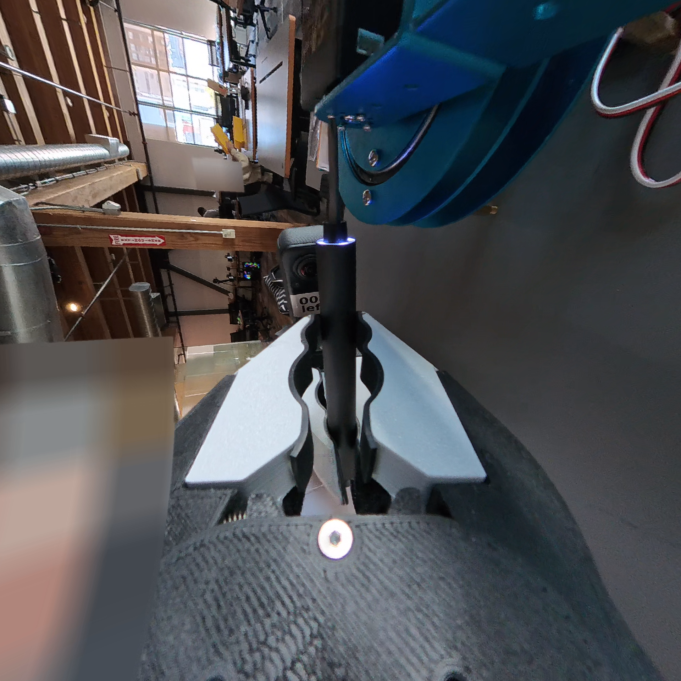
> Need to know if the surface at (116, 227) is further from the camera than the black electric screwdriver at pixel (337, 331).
Yes
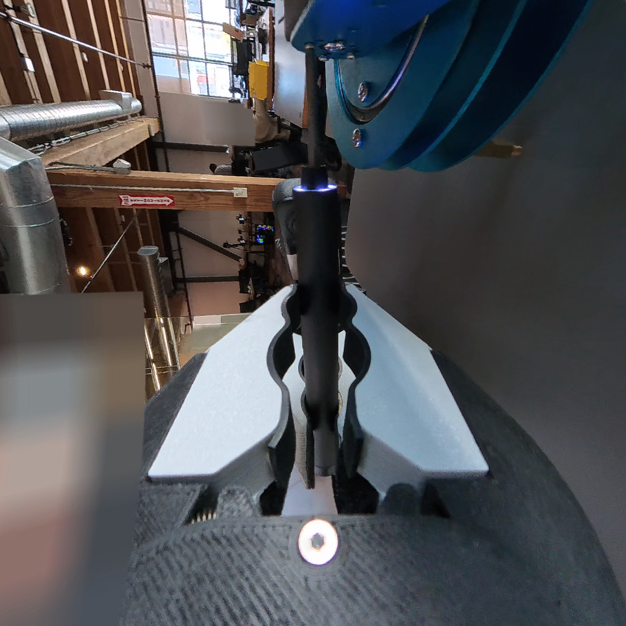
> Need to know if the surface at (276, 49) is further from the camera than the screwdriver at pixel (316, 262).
Yes
